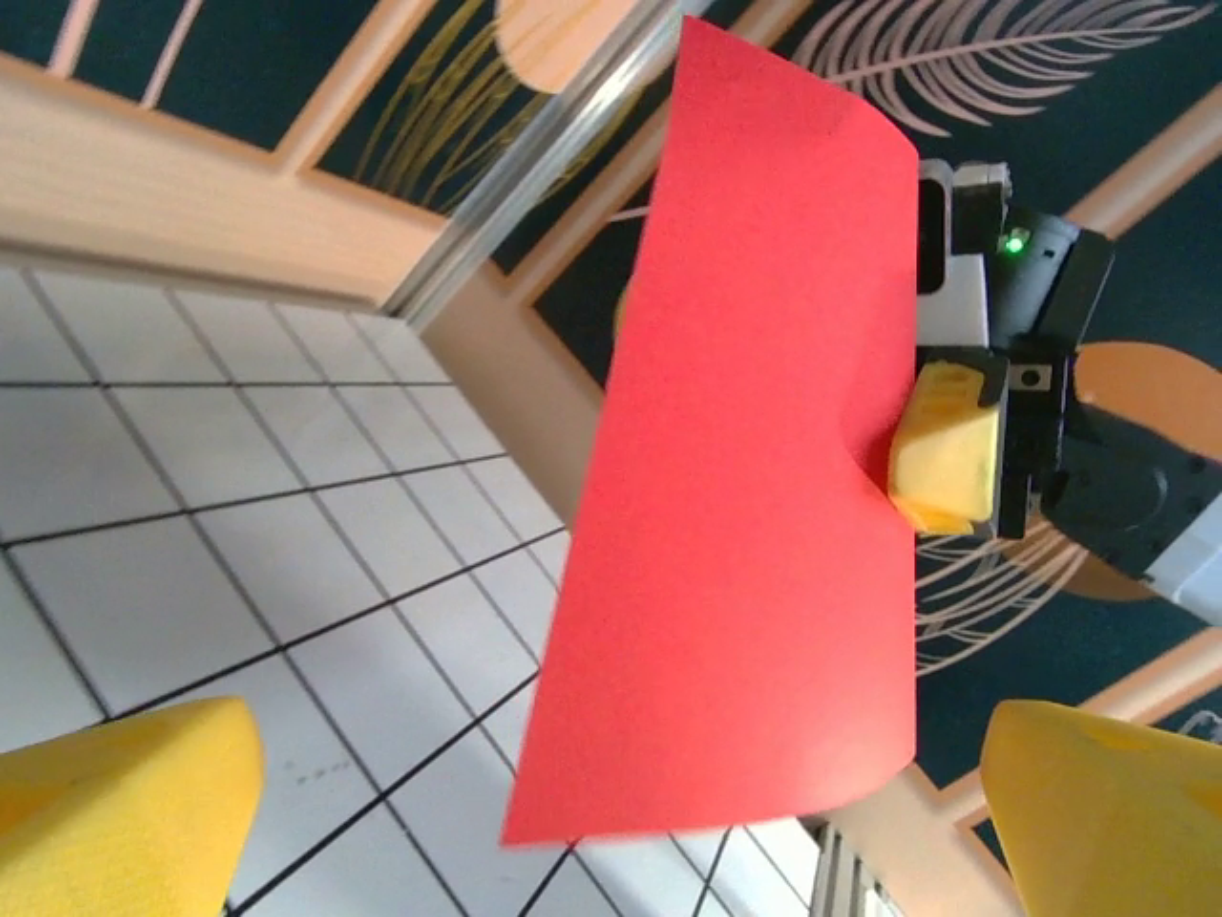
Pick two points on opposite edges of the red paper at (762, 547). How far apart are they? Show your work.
Physical span ≈ 18.2 cm
Edge pixels: (701, 826), (862, 102)
Span in pixels = sqrt((862 - 701)^2 + (826 - 102)^2) = 742 px
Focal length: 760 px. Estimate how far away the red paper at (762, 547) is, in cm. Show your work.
Distance from the camera = focal length * physical span / span in pixels = 760 * 18.2 / 742 = 18.6 cm
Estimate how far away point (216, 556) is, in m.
0.44
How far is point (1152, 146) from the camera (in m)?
0.63
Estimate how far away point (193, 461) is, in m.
0.47
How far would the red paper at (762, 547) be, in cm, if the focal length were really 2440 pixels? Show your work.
Distance from the camera = focal length * physical span / span in pixels = 2440 * 18.2 / 742 = 59.8 cm
